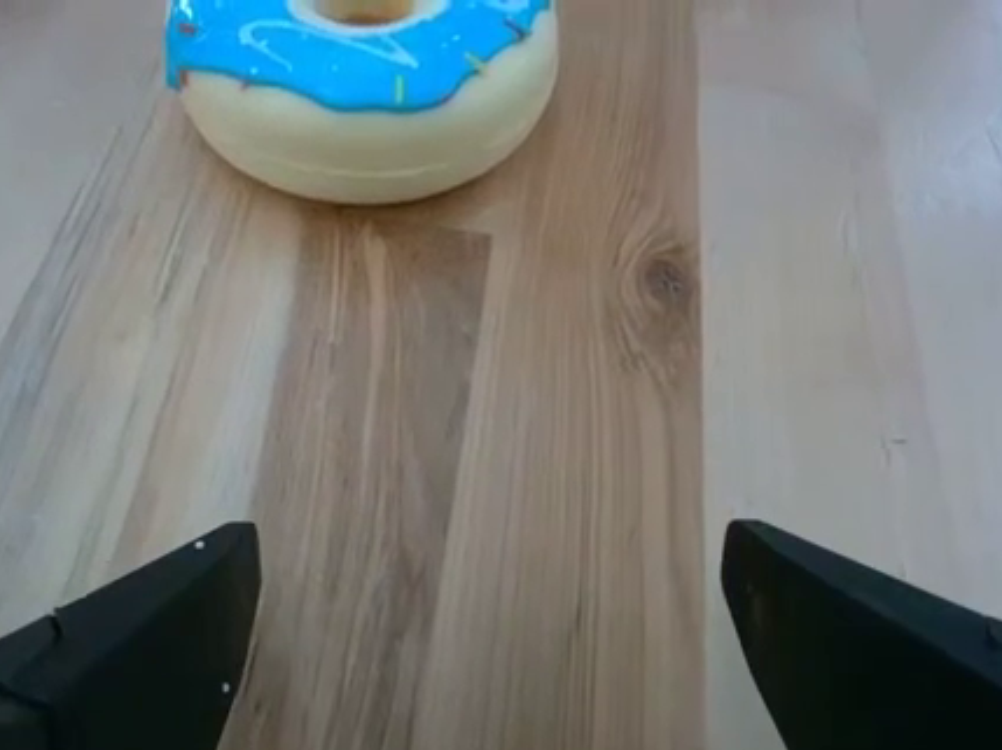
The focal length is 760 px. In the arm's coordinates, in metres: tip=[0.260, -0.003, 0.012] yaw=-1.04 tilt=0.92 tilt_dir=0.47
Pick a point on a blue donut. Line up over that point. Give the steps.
Blue donut: pixel (393, 66)
Going straight down, the gripper lands at: (486, 595)
Gap right in the image ≈ -0.018 m
Gap up in the image ≈ 0.084 m
Image right, in the arm's axes = (cos(yaw), sin(yaw)) = (cos(-1.04), sin(-1.04)) = (0.506, -0.862)
Image up, in the arm's axes = (-sin(yaw), cos(yaw)) = (0.862, 0.506)
Move = gap right × image right + gap up × image up = -0.018 × (0.506, -0.862) + 0.084 × (0.862, 0.506) = (0.063, 0.058) m
New position = tip + move = (0.260, -0.003) + (0.063, 0.058) = (0.323, 0.055) m
Distance to move = √(0.063² + 0.058²) = 0.086 m
Lined up before moving (within 0.02 m)? 0.086 ≥ 0.02, so no
